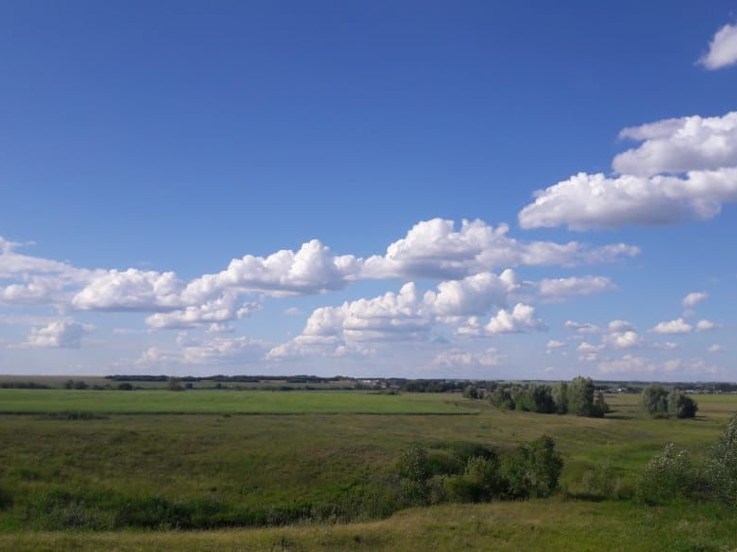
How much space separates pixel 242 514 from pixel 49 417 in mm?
42349

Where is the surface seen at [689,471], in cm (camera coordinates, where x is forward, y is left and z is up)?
(3871, -1824, -1111)

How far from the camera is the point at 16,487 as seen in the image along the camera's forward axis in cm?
3780

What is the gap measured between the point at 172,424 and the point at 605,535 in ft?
172

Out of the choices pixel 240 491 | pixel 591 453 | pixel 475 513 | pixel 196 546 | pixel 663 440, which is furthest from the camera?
pixel 663 440

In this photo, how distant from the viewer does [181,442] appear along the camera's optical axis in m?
57.1

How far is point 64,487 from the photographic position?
38782 mm

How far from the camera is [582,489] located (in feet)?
137

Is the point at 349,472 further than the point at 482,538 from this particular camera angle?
Yes

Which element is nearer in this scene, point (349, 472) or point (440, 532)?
point (440, 532)

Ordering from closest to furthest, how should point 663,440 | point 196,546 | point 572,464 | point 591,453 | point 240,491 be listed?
point 196,546 → point 240,491 → point 572,464 → point 591,453 → point 663,440

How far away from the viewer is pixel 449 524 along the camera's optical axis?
30640 mm

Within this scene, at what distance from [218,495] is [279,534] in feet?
42.2

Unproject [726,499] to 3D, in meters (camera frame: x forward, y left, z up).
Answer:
(34.31, -17.99, -11.24)

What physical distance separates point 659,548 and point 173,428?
51.2 meters

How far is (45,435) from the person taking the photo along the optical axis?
55.5 metres

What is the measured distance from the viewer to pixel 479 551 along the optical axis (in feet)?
83.6

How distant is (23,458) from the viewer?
4546cm

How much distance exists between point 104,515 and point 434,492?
722 inches

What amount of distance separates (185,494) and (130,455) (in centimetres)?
1279

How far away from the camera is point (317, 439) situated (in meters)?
63.8

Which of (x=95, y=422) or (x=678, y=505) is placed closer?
(x=678, y=505)

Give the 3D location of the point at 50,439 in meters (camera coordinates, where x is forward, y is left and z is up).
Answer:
(53.95, 24.89, -12.82)
